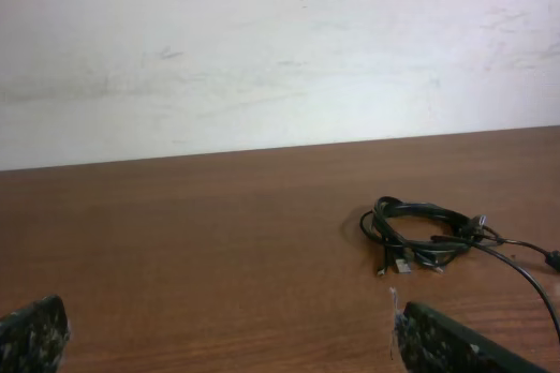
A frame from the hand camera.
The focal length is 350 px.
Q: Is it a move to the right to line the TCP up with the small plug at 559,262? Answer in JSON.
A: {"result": true}
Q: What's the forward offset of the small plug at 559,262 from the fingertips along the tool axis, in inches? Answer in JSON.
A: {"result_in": 7.7}
